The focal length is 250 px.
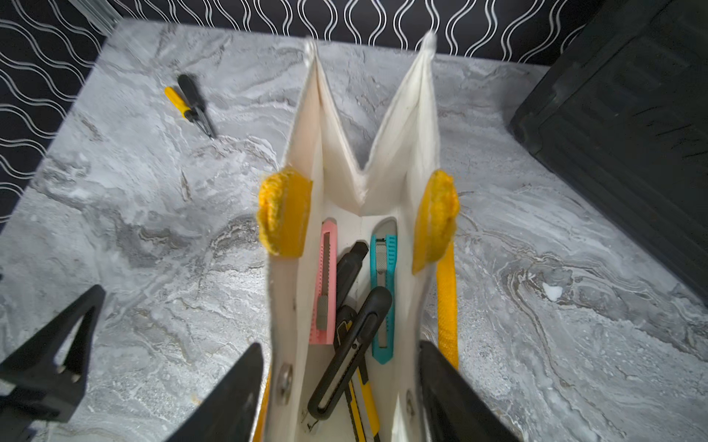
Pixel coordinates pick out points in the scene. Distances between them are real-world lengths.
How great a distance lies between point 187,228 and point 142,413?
21.7cm

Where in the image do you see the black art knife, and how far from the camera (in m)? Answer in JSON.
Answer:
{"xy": [364, 329], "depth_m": 0.272}

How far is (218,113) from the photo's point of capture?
0.411m

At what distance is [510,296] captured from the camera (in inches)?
11.87

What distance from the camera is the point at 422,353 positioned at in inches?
3.65

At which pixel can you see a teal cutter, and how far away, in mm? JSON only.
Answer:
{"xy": [390, 259], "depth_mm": 307}

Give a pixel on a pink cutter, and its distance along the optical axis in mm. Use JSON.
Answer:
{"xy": [325, 283], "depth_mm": 286}

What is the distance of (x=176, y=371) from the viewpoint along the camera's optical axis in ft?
1.017

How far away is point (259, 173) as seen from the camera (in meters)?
0.376

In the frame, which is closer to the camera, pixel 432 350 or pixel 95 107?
pixel 432 350

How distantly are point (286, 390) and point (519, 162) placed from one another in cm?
39.0

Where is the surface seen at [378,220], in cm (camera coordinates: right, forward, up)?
(4.7, 32.9, -0.5)

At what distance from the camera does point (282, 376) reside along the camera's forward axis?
0.093m

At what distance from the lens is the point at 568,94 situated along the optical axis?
0.248 m

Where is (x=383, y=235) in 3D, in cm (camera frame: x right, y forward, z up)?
(5.2, 31.9, -2.2)

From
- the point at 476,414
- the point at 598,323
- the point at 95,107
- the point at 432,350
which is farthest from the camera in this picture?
the point at 95,107

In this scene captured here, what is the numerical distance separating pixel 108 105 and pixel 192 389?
464 millimetres

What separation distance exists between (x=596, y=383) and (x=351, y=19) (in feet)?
1.882

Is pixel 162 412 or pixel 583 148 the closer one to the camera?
pixel 583 148

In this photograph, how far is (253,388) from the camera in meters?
0.084
